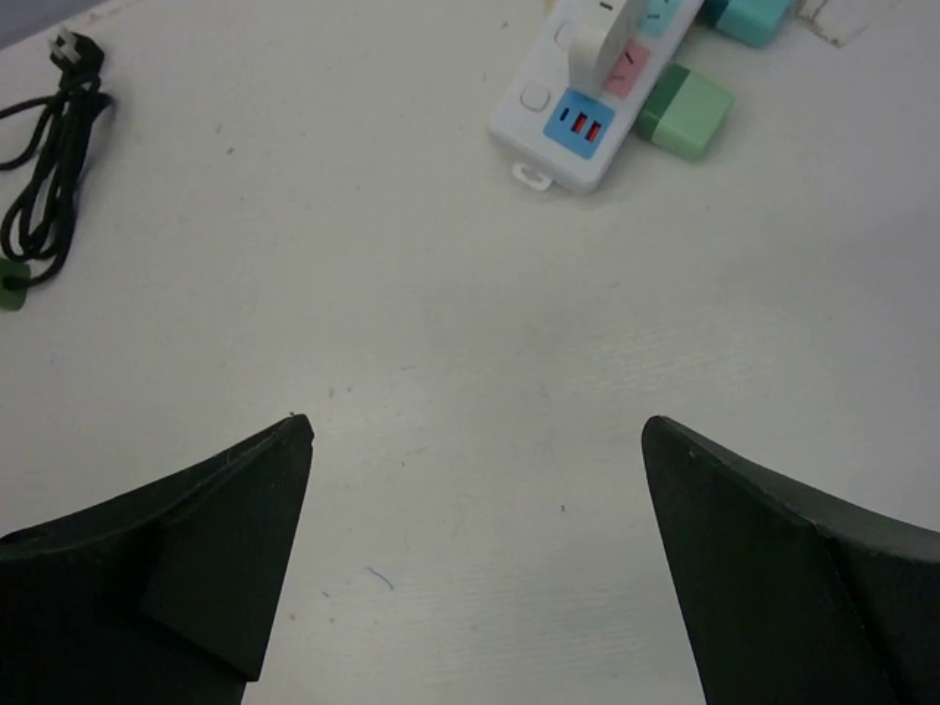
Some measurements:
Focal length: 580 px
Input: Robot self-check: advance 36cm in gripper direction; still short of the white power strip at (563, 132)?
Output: no
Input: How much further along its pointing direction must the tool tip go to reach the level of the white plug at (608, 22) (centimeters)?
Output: 23.4cm
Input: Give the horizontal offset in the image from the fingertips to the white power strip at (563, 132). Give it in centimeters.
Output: right 5.0cm
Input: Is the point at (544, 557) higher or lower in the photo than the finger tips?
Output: lower
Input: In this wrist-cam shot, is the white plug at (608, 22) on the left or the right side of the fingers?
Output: right
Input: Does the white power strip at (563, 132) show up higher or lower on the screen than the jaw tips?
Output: higher
